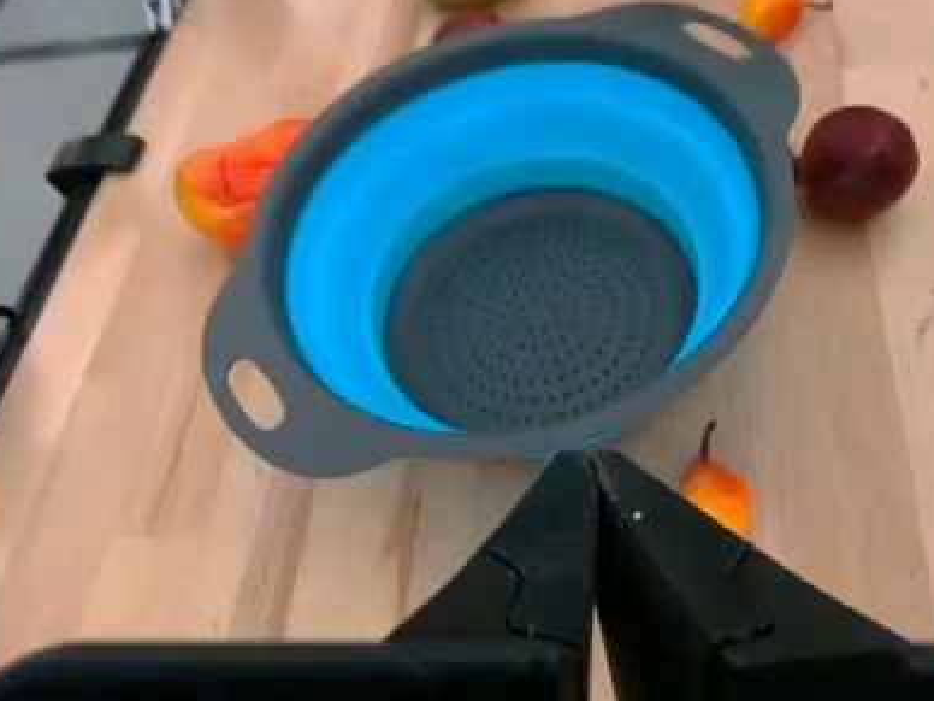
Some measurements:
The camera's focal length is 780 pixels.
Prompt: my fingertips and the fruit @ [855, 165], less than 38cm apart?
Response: Yes.

